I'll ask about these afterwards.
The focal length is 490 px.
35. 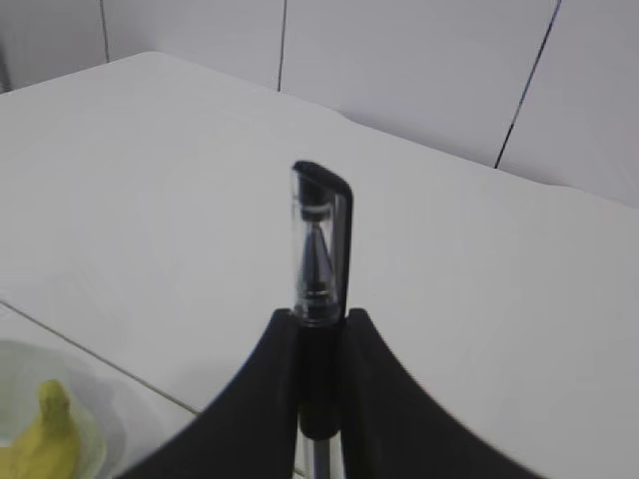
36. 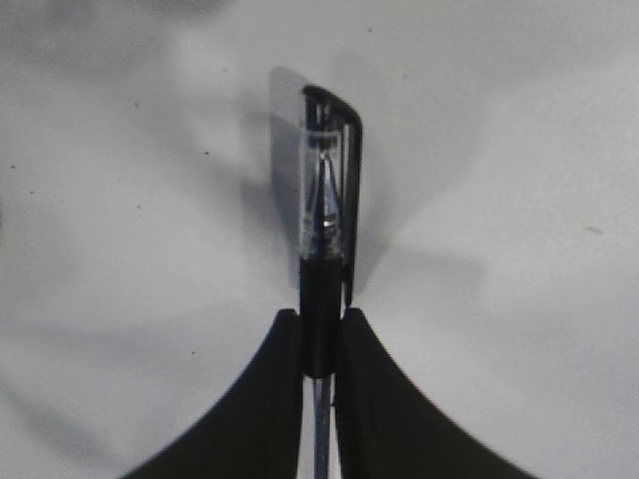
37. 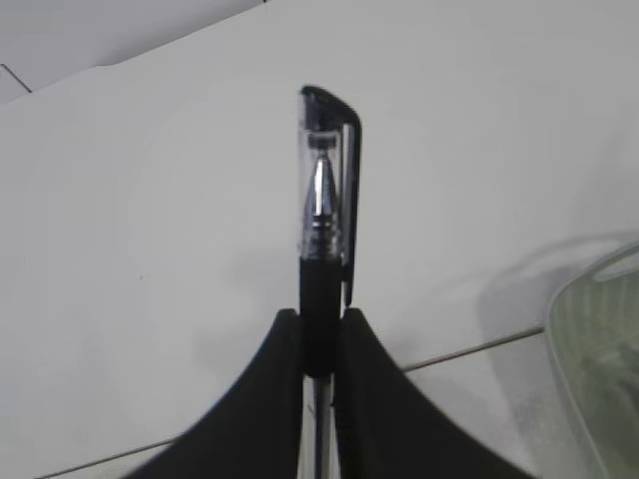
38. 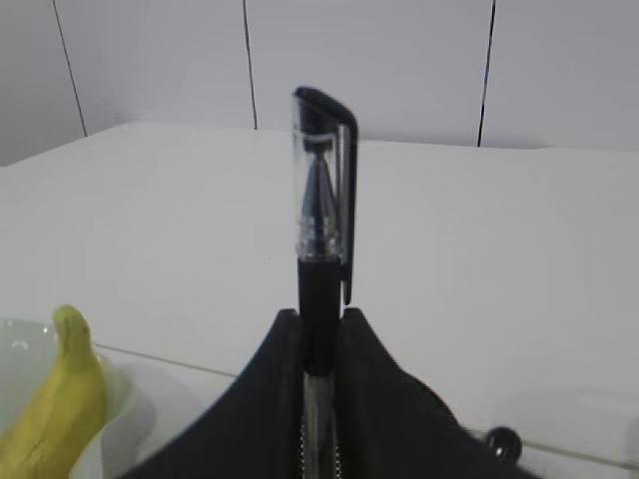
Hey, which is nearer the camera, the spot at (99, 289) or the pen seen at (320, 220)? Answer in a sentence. Of the spot at (99, 289) and the pen seen at (320, 220), nearest the camera position is the pen seen at (320, 220).
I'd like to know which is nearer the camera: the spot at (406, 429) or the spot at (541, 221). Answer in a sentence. Between the spot at (406, 429) and the spot at (541, 221), the lens is nearest to the spot at (406, 429).
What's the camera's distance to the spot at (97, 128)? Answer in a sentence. Relative to the camera, the spot at (97, 128) sits at a depth of 41.7 in.
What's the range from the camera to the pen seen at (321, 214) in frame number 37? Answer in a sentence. The estimated depth of the pen seen at (321, 214) in frame number 37 from the camera is 4.0 in.
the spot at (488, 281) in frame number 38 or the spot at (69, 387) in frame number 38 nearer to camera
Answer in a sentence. Looking at the spot at (488, 281) in frame number 38 and the spot at (69, 387) in frame number 38, the camera sits closer to the spot at (69, 387) in frame number 38.
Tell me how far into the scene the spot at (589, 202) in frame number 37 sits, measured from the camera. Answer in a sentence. The range from the camera to the spot at (589, 202) in frame number 37 is 15.0 in.
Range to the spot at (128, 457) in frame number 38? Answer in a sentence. Judging by eye, the spot at (128, 457) in frame number 38 is 10.8 in from the camera.
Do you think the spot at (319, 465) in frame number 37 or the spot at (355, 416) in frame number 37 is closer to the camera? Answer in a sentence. Of the spot at (319, 465) in frame number 37 and the spot at (355, 416) in frame number 37, the shallower in depth is the spot at (355, 416) in frame number 37.
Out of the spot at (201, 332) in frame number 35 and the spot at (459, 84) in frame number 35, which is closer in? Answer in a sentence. Between the spot at (201, 332) in frame number 35 and the spot at (459, 84) in frame number 35, the one closer to the camera is the spot at (201, 332) in frame number 35.
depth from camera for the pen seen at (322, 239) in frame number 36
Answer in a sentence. Measured from the camera, the pen seen at (322, 239) in frame number 36 is 4.0 in away.
